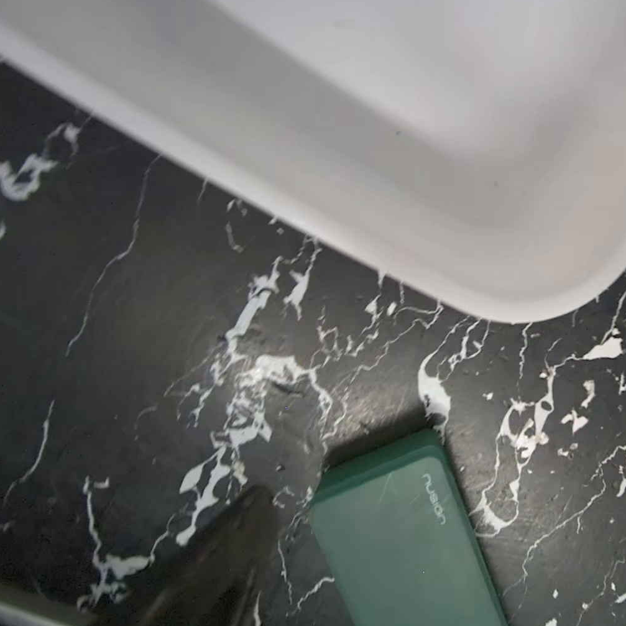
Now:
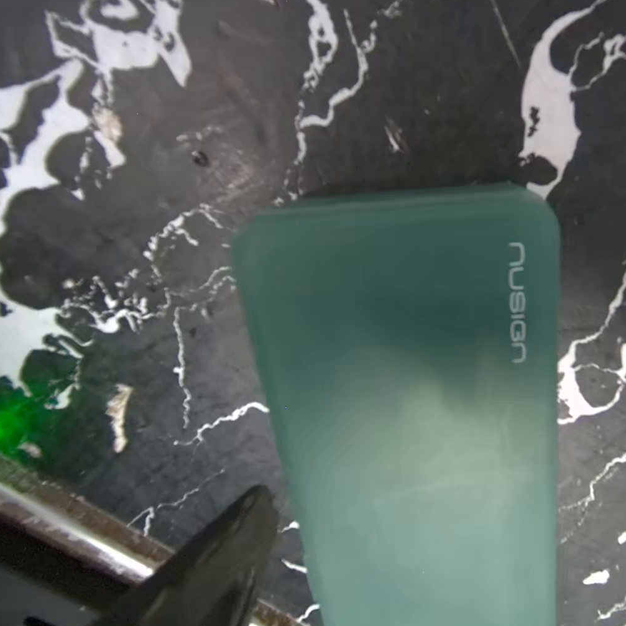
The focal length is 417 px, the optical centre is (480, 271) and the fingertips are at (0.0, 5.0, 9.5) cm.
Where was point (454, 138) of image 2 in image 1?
[393, 420]
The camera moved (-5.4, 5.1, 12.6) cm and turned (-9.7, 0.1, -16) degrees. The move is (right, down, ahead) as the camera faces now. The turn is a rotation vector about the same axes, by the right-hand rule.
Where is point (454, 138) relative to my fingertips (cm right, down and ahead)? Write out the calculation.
In image 1: (393, 420)
Lens distortion: small, but non-square pixels can throw off triangulation
Depth ≈ 10.4 cm
Right of the camera ≈ -0.7 cm
Down from the camera ≈ -3.1 cm
From the fingertips = (right, down, depth) − fingertips = (-0.7, -3.1, 10.4) − (0.0, 5.0, 9.5) = (-0.7, -8.1, 0.9) cm
If I closed now, would that point be between the fingertips? no
